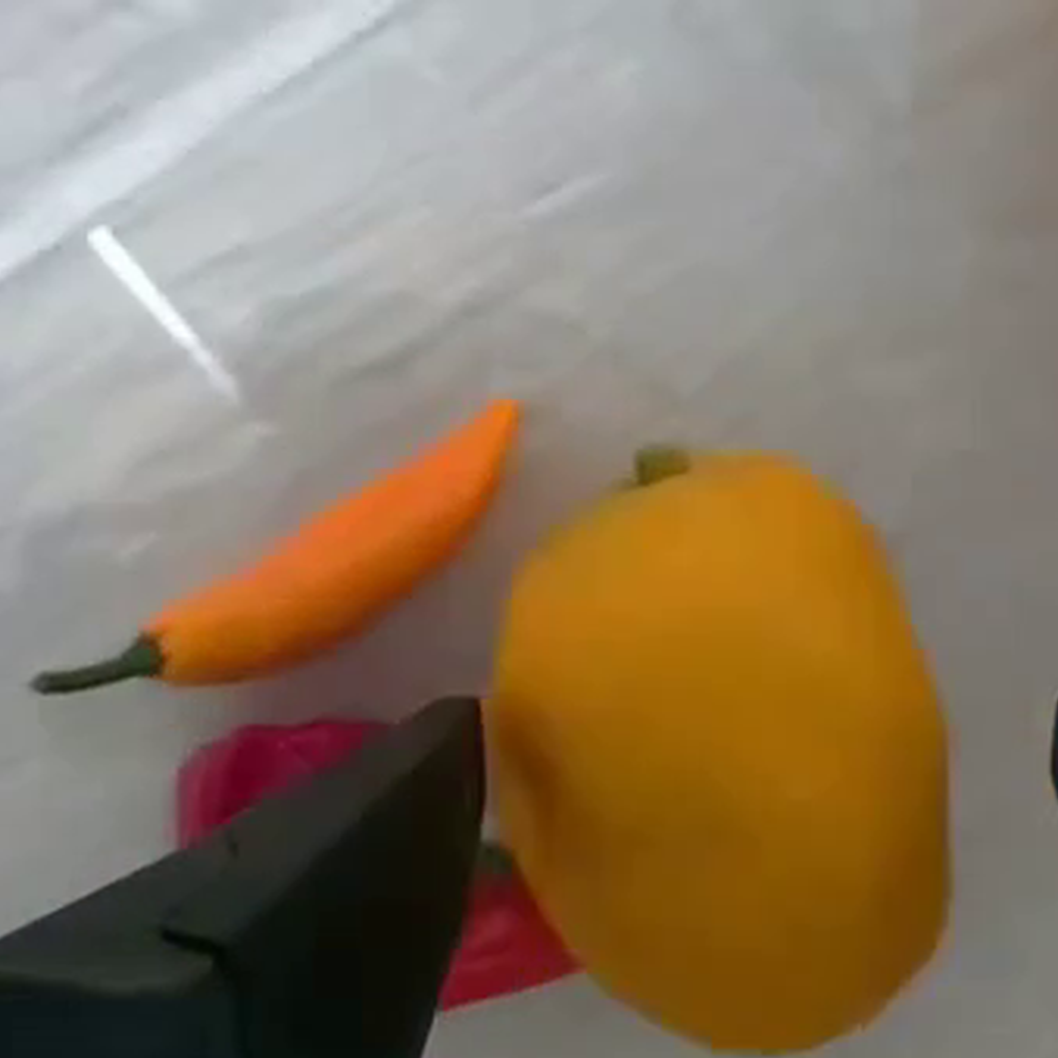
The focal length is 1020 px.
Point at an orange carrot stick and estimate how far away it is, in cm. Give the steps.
Pixel: (301, 578)
Opposite edges: (275, 543), (336, 645)
Size in pixels = √((336 − 275)² + (645 − 543)²) = 119 px
Real size ≈ 1.5 cm
Distance = focal length × real size / size in pixels = 1020 × 1.5 / 119 = 12.9 cm
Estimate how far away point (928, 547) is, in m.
0.16
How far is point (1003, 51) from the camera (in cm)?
15.3
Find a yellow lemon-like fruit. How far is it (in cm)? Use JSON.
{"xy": [725, 750], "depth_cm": 9.5}
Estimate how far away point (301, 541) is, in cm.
12.5
